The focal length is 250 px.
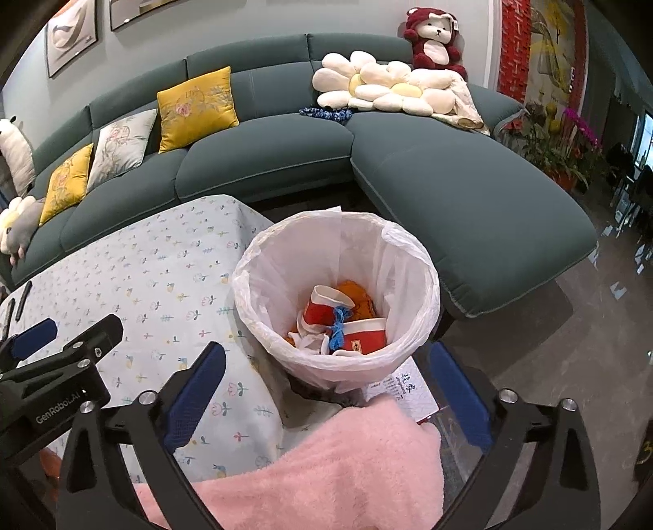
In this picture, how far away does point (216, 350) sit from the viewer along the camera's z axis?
0.09 metres

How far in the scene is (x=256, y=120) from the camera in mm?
1015

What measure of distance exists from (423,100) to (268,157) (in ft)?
2.69

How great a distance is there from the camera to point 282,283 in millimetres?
419

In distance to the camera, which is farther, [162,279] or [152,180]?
[152,180]

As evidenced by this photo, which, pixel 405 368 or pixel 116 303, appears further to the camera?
pixel 405 368

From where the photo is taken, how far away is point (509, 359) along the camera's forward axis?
0.65 meters

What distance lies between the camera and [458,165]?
63.2 centimetres

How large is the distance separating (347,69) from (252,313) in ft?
4.64

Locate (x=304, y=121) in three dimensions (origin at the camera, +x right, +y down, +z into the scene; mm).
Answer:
(-101, -649, 931)

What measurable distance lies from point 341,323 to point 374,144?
0.65m

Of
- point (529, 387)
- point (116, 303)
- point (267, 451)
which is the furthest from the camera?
point (529, 387)

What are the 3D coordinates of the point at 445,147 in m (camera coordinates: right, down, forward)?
(0.394, -0.426, 0.707)

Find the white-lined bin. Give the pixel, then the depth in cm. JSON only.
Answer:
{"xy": [412, 261], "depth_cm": 33.3}

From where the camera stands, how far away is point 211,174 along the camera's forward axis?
31.09 inches

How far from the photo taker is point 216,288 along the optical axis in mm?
330

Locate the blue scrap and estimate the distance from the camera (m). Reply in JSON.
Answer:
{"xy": [338, 325], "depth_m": 0.411}

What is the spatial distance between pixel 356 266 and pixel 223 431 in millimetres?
337

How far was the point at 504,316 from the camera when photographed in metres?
0.76
